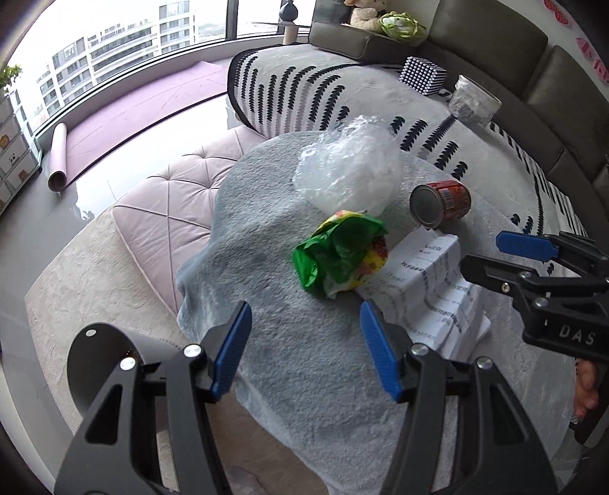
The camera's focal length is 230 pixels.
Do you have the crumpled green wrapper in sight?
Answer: yes
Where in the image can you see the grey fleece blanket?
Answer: 273,243
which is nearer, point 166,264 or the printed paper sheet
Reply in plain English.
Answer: Comparing point 166,264 with the printed paper sheet, the nearer to the camera is the printed paper sheet.
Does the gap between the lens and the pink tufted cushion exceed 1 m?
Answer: no
